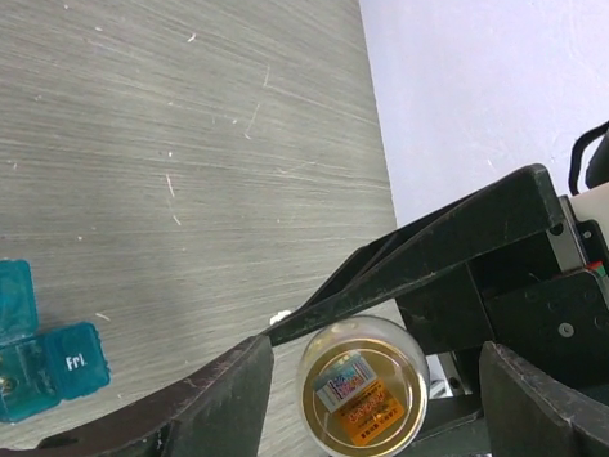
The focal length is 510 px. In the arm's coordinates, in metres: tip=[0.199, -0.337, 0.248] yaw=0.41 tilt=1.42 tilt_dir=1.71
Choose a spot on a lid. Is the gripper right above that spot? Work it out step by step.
Lid: at (1, 292)
Where the gripper would land: (349, 355)
Offset right in the picture: about -0.017 m
Offset up in the picture: about 0.050 m
Picture right, in the arm's axes = (cos(yaw), sin(yaw)) = (cos(0.41), sin(0.41)) = (0.917, 0.399)
Picture up, in the arm's axes = (-sin(yaw), cos(yaw)) = (-0.399, 0.917)
Move = offset right * picture right + offset up * picture up = -0.017 * (0.917, 0.399) + 0.050 * (-0.399, 0.917) = (-0.036, 0.039) m
Goal = tip + move = (0.199, -0.337) + (-0.036, 0.039) = (0.163, -0.298) m
Distance to move = sqrt((-0.036)^2 + 0.039^2) = 0.053 m
Lined up (within 0.02 m)? 0.053 >= 0.02, so no
